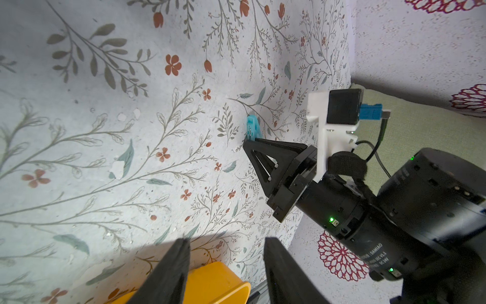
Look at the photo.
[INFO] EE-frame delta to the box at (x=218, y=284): 19 mm left, then 185 mm down, then 76 mm forward
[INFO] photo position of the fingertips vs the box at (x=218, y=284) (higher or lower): higher
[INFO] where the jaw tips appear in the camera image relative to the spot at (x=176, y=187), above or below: below
